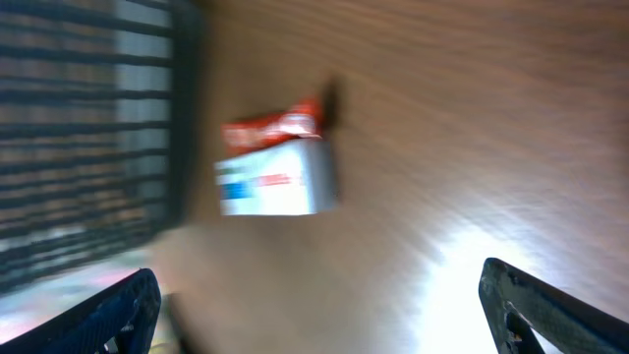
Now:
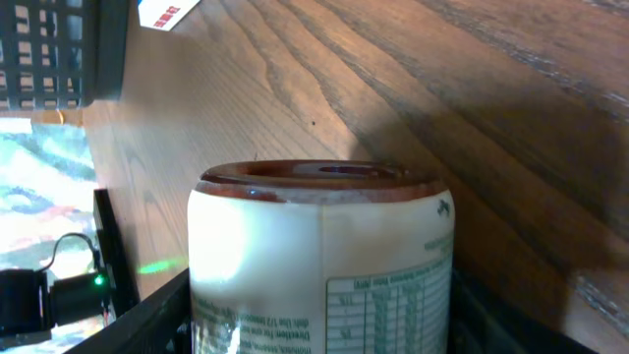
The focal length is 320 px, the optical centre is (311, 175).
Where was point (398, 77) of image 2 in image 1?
out of view
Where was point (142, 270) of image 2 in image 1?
out of view
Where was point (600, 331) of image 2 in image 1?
out of view
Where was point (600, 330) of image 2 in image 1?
out of view
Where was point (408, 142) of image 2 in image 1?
out of view
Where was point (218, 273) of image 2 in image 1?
out of view
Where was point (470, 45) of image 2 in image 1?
out of view
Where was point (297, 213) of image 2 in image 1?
out of view
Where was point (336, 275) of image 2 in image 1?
out of view
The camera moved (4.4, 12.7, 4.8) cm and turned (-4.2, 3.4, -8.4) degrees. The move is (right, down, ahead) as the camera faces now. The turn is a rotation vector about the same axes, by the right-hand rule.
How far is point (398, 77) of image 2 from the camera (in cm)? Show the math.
Same point in image 1: out of view, so can't triangulate
Estimated depth ~ 10.4 cm
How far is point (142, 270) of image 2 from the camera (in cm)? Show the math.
Same point in image 1: out of view, so can't triangulate
Estimated depth ~ 40.0 cm
